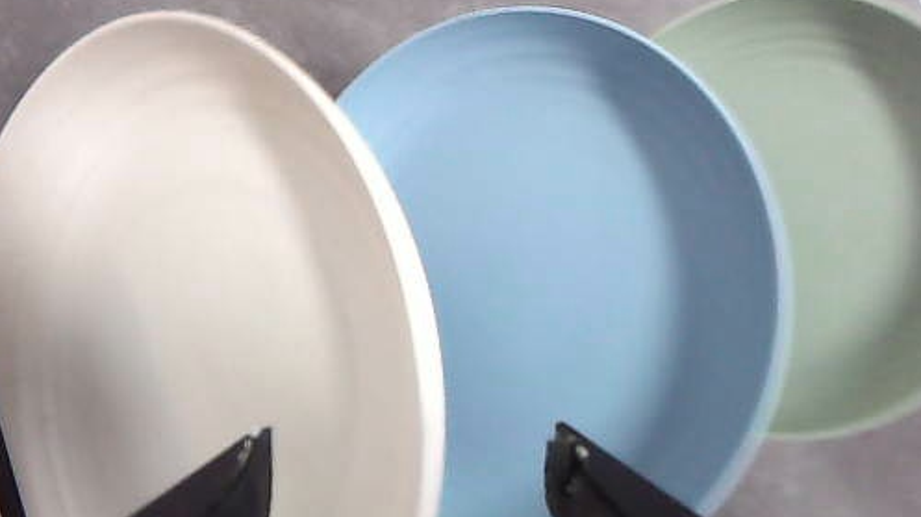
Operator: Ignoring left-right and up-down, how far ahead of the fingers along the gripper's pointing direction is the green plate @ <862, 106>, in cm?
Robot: In the pointing direction, the distance still to close between the jaws and the green plate @ <862, 106> is 25.7 centimetres.
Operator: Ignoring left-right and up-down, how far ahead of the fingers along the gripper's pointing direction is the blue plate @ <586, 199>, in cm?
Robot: In the pointing direction, the distance still to close between the jaws and the blue plate @ <586, 199> is 17.9 centimetres.
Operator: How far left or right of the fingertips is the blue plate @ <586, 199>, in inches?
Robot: With respect to the gripper tips, the lateral displacement of the blue plate @ <586, 199> is 2.5 inches right.
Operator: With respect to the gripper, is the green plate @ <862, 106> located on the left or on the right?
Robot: To reach the green plate @ <862, 106>, the hand has to go right.
